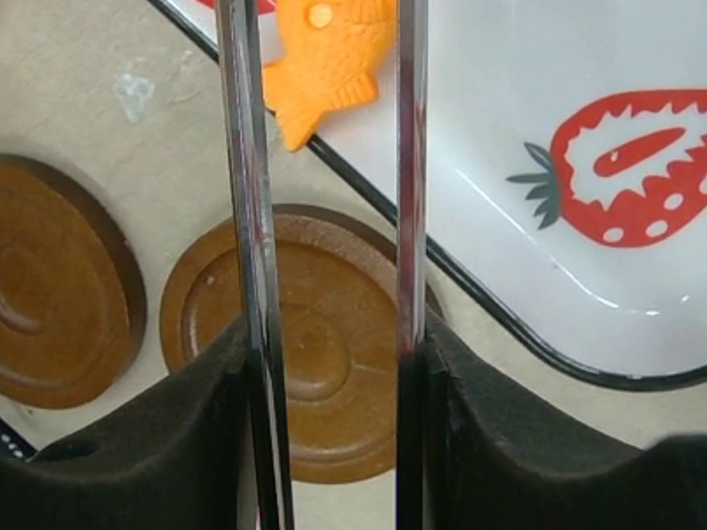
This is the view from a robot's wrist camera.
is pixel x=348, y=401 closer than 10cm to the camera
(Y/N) N
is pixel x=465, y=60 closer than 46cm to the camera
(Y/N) Y
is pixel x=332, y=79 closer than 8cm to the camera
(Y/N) N
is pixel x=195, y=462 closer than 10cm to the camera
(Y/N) Y
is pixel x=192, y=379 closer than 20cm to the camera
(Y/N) Y
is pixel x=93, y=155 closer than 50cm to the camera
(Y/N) Y
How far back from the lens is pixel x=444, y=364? 10.5cm
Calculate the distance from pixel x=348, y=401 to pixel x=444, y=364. 15.4cm
